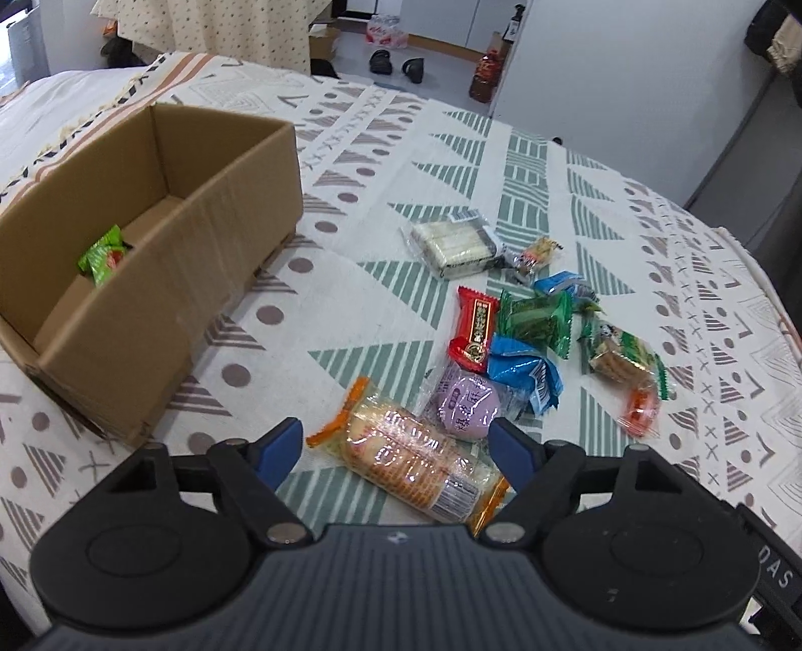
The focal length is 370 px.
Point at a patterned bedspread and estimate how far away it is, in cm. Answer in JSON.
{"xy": [344, 306], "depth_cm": 25.1}
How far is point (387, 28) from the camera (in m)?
1.766
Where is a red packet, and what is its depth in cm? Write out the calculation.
Position in the image: (469, 349)
Opposite edges: (457, 327), (492, 333)
Span in pixels = √((492 − 457)² + (333 − 327)²) = 36 px
Physical span ≈ 2.4 cm
Distance from the camera = focal length × physical span ÷ span in pixels = 370 × 2.4 ÷ 36 = 24.7 cm
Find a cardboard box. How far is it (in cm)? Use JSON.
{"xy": [98, 344], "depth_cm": 11.7}
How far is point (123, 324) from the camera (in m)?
0.129
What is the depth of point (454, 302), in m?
0.273
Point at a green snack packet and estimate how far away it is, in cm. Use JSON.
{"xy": [536, 322], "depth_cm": 23.9}
